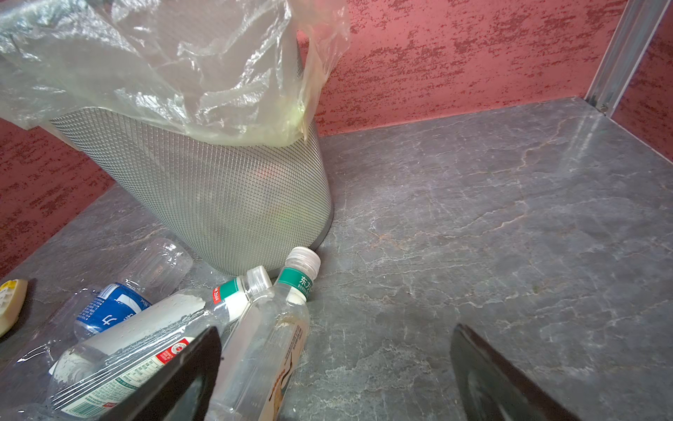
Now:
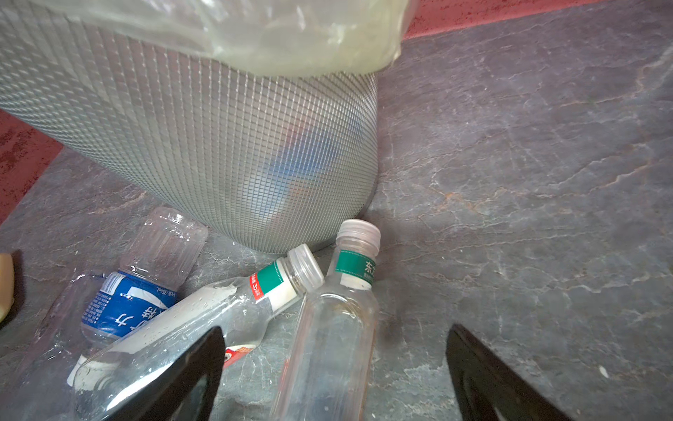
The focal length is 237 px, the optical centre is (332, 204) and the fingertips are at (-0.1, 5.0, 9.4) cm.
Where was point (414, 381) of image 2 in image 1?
[332, 380]
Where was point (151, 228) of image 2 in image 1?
[148, 252]
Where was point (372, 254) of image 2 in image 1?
[310, 275]
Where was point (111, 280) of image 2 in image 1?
[108, 288]
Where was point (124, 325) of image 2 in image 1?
[108, 325]
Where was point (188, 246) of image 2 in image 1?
[173, 269]
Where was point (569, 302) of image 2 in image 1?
[459, 315]
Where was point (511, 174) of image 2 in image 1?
[428, 221]
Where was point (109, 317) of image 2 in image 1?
[98, 316]
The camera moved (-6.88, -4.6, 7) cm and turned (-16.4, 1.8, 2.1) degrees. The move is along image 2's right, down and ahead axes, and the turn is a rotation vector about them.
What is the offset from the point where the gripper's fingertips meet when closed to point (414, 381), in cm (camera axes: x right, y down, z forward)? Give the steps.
Match in image 1: (332, 380)
Lens distortion: small
Corrected for the turn = (332, 380) rotated by (16.4, -1.8, -2.1) degrees = (329, 291)
Shift in y = 291 - 381 = -90 px
Pixels from centre = 291 - 204 = 87 px
Depth = (focal length * move down - pixels from centre * move ahead) / shift = (237 * (-4.6) - 87 * 7) / (-90) = (-1090.2 - 609) / (-90) = -1699.2 / (-90) = 18.9 cm
Right of the camera ≈ 6.6 cm
Down from the camera ≈ 13.2 cm
From the fingertips = (right, down, depth) - fingertips = (6.6, 13.2, 18.9) - (-0.1, 5.0, 9.4) = (6.7, 8.2, 9.5) cm
If I closed now, would that point be between the fingertips? no
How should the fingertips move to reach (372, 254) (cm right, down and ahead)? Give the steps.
Match in image 1: (310, 275)
Lens distortion: small
Corrected for the turn = (310, 275) rotated by (16.4, -1.8, -2.1) degrees = (305, 206)
Shift in x = 305 - 372 = -67 px
Pixels from centre = 305 - 332 = -27 px
Depth = (focal length * move right - pixels from centre * move ahead) / shift = (237 * (-6.88) - (-27) * 7) / (-67) = (-1630.56 - (-189)) / (-67) = -1441.56 / (-67) = 21.5 cm
Right of the camera ≈ 3.6 cm
Down from the camera ≈ 4.3 cm
From the fingertips = (right, down, depth) - fingertips = (3.6, 4.3, 21.5) - (-0.1, 5.0, 9.4) = (3.7, -0.7, 12.1) cm
If I closed now, would that point be between the fingertips? no
